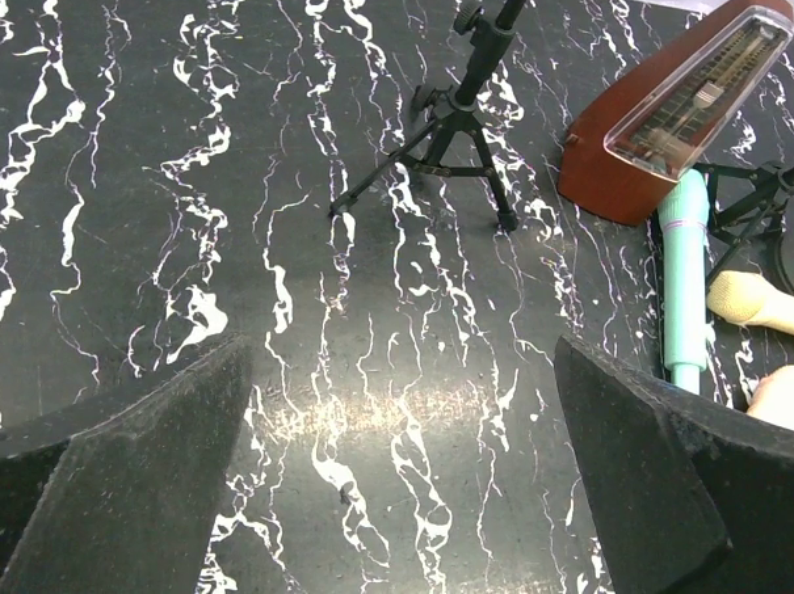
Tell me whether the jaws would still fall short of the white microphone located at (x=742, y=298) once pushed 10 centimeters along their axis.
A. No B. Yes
B
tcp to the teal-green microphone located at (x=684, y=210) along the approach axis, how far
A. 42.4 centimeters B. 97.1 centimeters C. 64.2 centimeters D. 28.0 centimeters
D
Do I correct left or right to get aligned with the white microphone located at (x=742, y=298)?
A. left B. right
B
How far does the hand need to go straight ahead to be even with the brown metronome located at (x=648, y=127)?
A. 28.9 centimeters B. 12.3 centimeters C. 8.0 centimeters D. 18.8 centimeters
A
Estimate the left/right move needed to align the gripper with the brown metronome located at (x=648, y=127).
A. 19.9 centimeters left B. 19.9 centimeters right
B
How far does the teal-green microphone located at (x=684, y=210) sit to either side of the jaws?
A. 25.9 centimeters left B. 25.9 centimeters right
B
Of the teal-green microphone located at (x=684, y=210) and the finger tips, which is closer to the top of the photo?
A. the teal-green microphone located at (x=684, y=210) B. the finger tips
A
